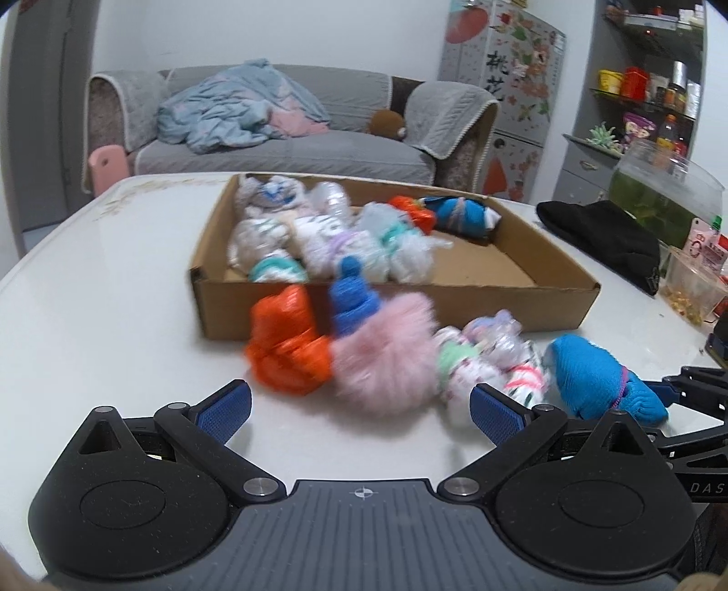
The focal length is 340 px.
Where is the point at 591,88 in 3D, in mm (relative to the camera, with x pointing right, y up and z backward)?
(1111, 1083, -1133)

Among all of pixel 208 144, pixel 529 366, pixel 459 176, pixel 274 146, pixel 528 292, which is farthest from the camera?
pixel 459 176

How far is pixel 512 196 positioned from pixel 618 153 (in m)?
0.66

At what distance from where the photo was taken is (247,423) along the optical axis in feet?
0.53

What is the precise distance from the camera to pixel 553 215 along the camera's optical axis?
51.1 centimetres

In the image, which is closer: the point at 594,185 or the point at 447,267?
the point at 447,267

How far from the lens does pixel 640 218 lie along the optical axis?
1.695 feet

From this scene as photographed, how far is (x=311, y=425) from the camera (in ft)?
0.55

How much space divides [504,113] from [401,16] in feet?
2.69

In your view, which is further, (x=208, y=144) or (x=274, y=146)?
(x=274, y=146)

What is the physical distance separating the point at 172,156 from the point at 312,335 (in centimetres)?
119.4

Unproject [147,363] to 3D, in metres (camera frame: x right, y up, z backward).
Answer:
(-0.134, -0.034, -0.178)

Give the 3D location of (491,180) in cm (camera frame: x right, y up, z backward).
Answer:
(63.9, 65.0, -155.9)

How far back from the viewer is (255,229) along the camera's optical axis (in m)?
0.25

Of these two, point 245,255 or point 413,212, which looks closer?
point 245,255

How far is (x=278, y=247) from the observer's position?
0.25 m

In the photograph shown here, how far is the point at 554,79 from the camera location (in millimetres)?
1264

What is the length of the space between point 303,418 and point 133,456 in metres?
0.12

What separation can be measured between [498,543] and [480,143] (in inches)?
57.76

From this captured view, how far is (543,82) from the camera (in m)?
1.27

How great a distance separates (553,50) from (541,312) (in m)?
1.80

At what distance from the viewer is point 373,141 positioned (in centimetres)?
136.1

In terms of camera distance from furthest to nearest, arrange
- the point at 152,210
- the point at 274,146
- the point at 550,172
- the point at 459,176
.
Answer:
1. the point at 550,172
2. the point at 459,176
3. the point at 274,146
4. the point at 152,210
